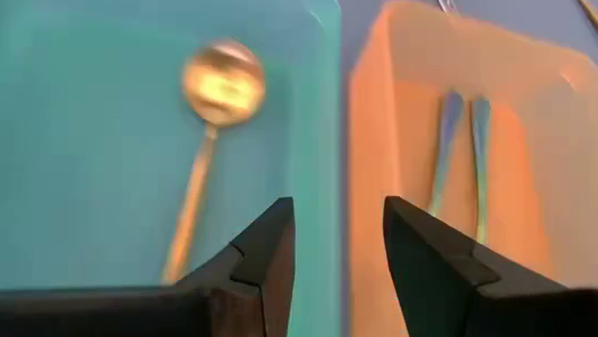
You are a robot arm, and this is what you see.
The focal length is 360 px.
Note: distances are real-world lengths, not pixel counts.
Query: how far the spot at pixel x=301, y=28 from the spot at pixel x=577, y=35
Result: Roughly 0.358 m
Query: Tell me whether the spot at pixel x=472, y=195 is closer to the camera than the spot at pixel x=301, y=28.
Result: No
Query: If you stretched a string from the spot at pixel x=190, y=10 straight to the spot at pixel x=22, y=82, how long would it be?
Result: Roughly 0.105 m
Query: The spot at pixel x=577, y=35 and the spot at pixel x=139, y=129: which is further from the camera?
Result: The spot at pixel x=577, y=35
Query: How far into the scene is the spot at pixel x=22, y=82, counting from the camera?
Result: Roughly 0.204 m
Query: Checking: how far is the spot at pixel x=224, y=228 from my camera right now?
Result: Roughly 0.209 m
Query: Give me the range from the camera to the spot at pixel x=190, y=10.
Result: Roughly 0.227 m
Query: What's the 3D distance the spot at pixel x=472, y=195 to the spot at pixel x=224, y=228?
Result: Roughly 0.184 m
